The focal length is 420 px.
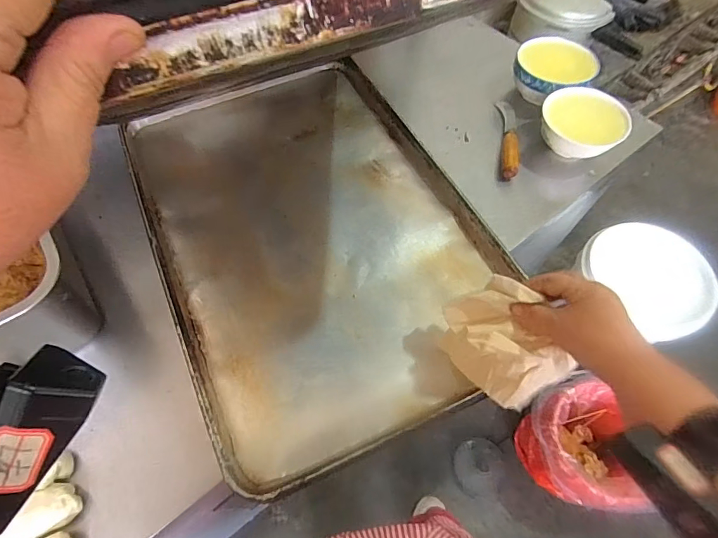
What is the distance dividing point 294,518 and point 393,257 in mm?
921

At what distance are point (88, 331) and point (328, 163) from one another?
40.3 centimetres

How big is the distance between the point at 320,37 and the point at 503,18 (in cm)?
173.4

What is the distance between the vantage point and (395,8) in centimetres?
18.5

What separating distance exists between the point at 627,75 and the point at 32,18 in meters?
1.876

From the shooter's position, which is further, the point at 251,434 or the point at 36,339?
the point at 36,339

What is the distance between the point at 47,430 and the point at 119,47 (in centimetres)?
14.2

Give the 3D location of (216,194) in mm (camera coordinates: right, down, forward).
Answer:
(-215, -112, 618)

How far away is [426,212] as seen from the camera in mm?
604

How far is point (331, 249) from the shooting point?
1.853 ft

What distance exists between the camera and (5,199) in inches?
4.41

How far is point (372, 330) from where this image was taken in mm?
514

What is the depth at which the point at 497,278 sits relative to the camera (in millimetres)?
444

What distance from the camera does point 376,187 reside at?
0.622m

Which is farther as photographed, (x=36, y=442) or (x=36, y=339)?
(x=36, y=339)

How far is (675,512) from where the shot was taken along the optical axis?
288 millimetres

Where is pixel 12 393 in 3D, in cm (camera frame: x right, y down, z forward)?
(-12.3, 4.4, 14.0)

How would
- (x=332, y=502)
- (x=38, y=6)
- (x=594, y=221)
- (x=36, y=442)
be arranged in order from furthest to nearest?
1. (x=594, y=221)
2. (x=332, y=502)
3. (x=36, y=442)
4. (x=38, y=6)

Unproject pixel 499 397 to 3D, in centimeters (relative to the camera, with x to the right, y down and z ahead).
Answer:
(14.6, 13.6, 46.2)

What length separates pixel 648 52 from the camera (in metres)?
1.621

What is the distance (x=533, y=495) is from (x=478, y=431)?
20.2 centimetres

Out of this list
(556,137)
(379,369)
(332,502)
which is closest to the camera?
(379,369)
